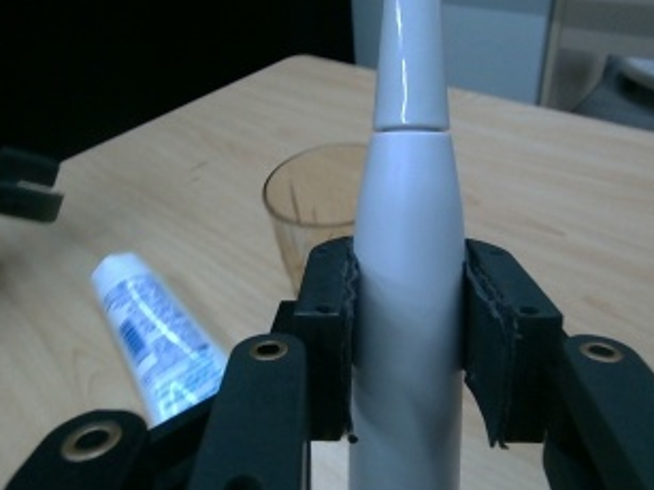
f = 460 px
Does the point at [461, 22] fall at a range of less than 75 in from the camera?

yep

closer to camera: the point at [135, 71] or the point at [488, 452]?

point at [488, 452]

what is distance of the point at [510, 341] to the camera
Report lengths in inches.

2.8

